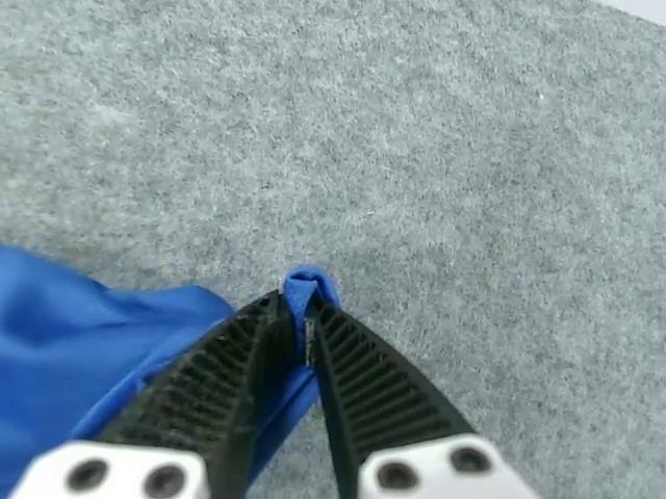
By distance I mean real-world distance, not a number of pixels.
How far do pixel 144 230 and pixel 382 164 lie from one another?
9.0 cm

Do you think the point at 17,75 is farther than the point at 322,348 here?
Yes

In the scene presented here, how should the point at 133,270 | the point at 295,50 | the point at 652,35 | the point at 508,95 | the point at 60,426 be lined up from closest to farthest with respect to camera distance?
the point at 60,426 → the point at 133,270 → the point at 295,50 → the point at 508,95 → the point at 652,35

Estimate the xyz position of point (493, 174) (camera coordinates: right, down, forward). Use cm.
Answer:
(6.8, -2.8, 19.5)

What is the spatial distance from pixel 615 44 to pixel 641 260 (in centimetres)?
10.4

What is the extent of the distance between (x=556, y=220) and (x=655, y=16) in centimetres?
13.2

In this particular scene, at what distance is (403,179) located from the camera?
18.4 centimetres

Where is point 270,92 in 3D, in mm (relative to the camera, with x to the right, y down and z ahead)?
(-22, -56, 176)

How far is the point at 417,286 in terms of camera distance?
17.7 cm

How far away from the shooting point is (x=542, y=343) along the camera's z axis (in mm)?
186

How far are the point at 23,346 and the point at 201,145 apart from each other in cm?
8.3

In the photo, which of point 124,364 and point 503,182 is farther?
point 503,182

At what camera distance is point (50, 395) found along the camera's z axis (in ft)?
0.43

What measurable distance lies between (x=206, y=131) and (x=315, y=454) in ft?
0.38

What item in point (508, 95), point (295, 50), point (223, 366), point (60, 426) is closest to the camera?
point (223, 366)

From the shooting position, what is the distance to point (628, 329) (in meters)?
0.20

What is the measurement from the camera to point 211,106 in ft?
0.56

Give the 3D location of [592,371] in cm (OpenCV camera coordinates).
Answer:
(10.5, 5.1, 18.9)

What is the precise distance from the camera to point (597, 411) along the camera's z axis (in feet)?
0.61

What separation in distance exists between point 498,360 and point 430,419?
0.11 metres

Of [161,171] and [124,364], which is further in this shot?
[161,171]

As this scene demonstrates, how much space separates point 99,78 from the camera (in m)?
0.16

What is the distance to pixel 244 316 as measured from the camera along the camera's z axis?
119 millimetres
